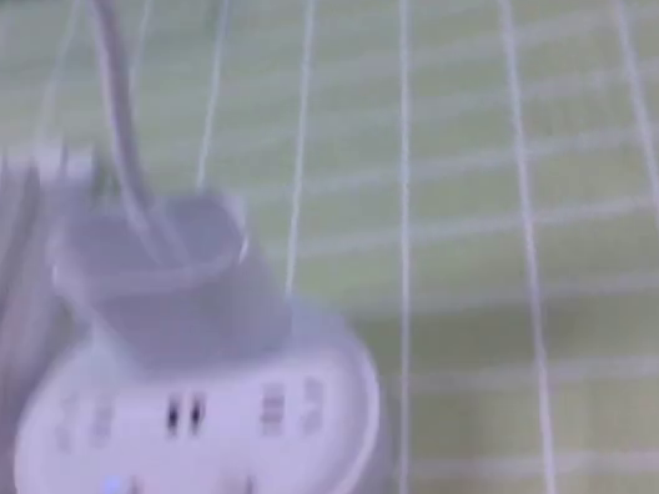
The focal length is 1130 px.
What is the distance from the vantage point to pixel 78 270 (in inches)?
14.70

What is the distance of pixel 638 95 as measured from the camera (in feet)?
1.598

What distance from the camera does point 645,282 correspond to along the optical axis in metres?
0.419

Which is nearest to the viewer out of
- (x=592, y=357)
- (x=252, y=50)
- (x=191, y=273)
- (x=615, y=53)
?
(x=191, y=273)

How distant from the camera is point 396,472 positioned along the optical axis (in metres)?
0.389

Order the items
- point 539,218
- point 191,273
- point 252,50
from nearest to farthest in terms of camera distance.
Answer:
1. point 191,273
2. point 539,218
3. point 252,50

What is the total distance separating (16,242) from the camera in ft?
1.593

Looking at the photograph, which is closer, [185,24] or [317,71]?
[317,71]

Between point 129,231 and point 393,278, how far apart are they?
120mm

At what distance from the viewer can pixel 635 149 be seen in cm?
46.7

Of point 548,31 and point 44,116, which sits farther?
point 44,116

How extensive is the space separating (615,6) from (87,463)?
0.316m

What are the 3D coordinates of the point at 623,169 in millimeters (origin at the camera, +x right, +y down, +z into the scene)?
(115, -30, 460)

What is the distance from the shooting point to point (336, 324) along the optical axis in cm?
40.4

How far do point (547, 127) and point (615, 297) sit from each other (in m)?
0.099

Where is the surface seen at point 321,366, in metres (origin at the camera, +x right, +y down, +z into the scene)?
(-0.003, 0.041, 0.389)

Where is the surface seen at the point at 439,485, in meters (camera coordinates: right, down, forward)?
(0.037, 0.081, 0.381)

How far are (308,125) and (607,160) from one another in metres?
0.139

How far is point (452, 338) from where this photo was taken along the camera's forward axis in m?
0.423

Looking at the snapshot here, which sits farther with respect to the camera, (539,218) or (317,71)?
(317,71)

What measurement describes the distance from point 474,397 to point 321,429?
6.3 centimetres

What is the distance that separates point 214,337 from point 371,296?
3.42 inches

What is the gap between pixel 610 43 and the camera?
1.691ft
